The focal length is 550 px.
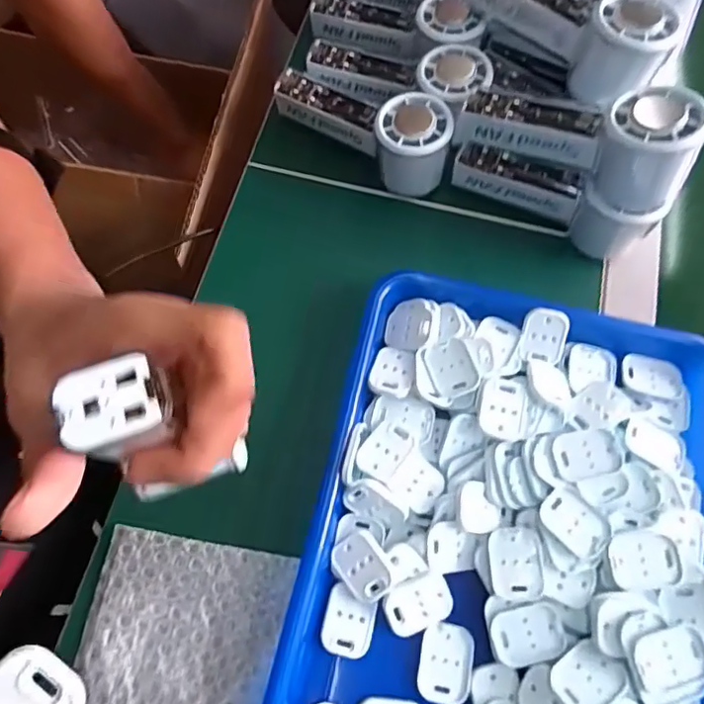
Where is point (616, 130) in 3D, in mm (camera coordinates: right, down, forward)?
(161, -136, 333)

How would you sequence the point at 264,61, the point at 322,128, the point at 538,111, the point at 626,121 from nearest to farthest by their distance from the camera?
1. the point at 626,121
2. the point at 538,111
3. the point at 322,128
4. the point at 264,61

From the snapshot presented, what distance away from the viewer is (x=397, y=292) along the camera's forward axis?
1.298ft

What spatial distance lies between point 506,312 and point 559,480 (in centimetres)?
11.7

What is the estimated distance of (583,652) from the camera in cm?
32.6

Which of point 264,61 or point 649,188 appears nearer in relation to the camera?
point 649,188

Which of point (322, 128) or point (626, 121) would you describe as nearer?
point (626, 121)

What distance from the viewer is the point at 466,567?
0.347 m

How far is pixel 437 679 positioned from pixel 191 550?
0.544 ft

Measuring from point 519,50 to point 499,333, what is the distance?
0.834 feet

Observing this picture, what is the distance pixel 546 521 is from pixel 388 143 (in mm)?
275

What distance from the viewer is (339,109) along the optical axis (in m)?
0.429

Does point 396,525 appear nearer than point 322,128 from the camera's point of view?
Yes

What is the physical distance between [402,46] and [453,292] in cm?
22.2

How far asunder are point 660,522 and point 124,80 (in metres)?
0.729

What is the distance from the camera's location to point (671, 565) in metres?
0.328

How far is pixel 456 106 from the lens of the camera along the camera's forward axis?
1.337 feet

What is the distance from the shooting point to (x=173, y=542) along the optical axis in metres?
0.354

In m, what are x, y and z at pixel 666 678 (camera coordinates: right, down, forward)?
(0.171, 0.177, 0.312)

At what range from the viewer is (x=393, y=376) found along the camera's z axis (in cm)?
37.1

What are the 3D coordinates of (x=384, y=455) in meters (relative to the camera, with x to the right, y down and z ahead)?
(0.020, 0.065, 0.357)

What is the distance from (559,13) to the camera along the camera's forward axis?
1.263 feet

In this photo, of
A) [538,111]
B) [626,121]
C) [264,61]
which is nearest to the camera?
[626,121]
